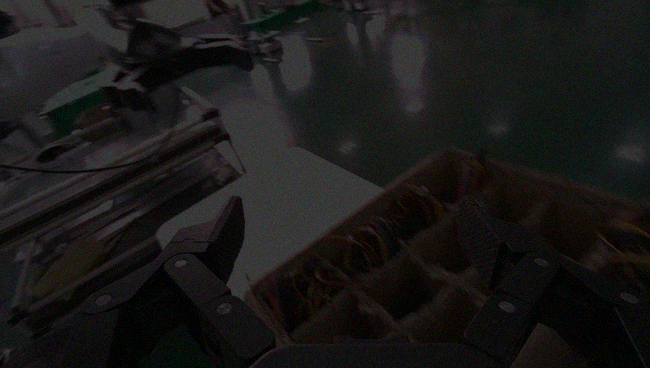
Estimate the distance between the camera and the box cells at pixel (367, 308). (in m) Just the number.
0.38

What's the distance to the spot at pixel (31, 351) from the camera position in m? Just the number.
1.09

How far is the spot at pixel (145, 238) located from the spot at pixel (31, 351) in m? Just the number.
0.61

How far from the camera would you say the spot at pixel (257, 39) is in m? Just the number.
5.94

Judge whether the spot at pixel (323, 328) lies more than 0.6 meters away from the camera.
Nope.

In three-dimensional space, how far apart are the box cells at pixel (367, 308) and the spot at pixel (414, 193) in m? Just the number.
0.18

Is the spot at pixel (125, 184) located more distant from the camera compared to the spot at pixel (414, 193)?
Yep.

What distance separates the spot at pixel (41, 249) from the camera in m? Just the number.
1.78

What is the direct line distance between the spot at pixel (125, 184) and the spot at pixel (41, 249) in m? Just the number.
0.91

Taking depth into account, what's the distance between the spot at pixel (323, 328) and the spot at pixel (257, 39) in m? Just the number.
6.35

